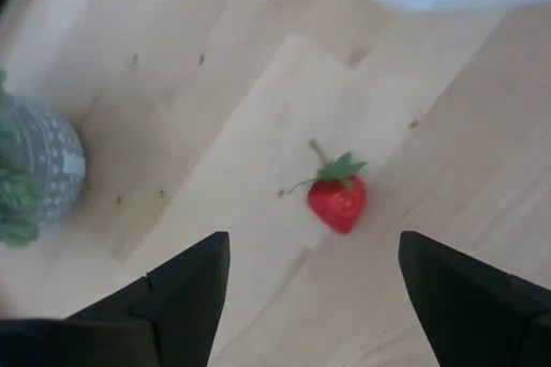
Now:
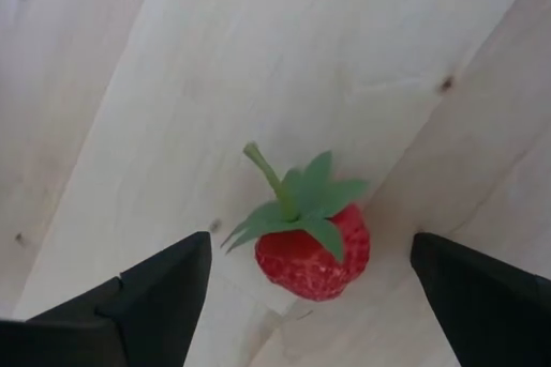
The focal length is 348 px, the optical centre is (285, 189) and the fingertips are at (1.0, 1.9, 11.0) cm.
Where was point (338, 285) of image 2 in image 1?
[348, 211]
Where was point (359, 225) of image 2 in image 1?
[363, 187]
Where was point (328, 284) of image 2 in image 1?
[343, 209]
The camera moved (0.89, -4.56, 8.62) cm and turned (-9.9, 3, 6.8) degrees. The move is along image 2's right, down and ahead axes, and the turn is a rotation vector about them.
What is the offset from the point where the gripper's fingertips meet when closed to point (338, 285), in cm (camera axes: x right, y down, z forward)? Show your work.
Same point in image 1: (348, 211)
Lens distortion: small
With the camera's turn undone = (348, 211) rotated by (9.9, -3, -6.8) degrees = (328, 144)
Disparity in y = 144 - 285 = -141 px
Pixels from centre = 144 - 189 = -45 px
Depth = (focal length * move down - pixels from centre * move ahead) / disparity = (348 * (-4.56) - (-45) * 8.62) / (-141) = (-1586.88 - (-387.9)) / (-141) = -1198.98 / (-141) = 8.5 cm
Right of the camera = (x - centre x) * depth / focal length = (338 - 285) * 8.5 / 348 = 1.3 cm
Down from the camera = (y - centre y) * depth / focal length = (285 - 189) * 8.5 / 348 = 2.3 cm
From the fingertips = (right, down, depth) - fingertips = (1.3, 2.3, 8.5) - (1.0, 1.9, 11.0) = (0.3, 0.4, -2.5) cm
Would closing now pinch that exact spot? yes
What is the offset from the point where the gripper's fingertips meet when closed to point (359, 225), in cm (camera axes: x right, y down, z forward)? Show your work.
Same point in image 1: (363, 187)
Lens distortion: small
With the camera's turn undone = (363, 187) rotated by (9.9, -3, -6.8) degrees = (341, 118)
Disparity in y = 118 - 225 = -107 px
Pixels from centre = 118 - 189 = -71 px
Depth = (focal length * move down - pixels from centre * move ahead) / disparity = (348 * (-4.56) - (-71) * 8.62) / (-107) = (-1586.88 - (-612.02)) / (-107) = -974.86 / (-107) = 9.1 cm
Right of the camera = (x - centre x) * depth / focal length = (359 - 285) * 9.1 / 348 = 1.9 cm
Down from the camera = (y - centre y) * depth / focal length = (225 - 189) * 9.1 / 348 = 0.9 cm
From the fingertips = (right, down, depth) - fingertips = (1.9, 0.9, 9.1) - (1.0, 1.9, 11.0) = (0.9, -1.0, -1.9) cm
Would closing now pinch that exact spot? maybe
